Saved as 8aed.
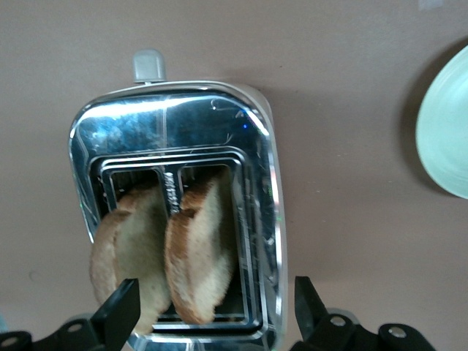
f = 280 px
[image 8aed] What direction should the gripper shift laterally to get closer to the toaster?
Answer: left
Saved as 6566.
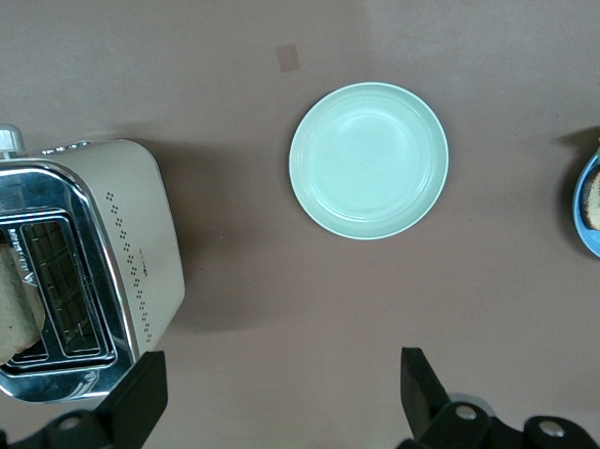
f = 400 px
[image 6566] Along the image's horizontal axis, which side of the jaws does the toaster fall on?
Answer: left
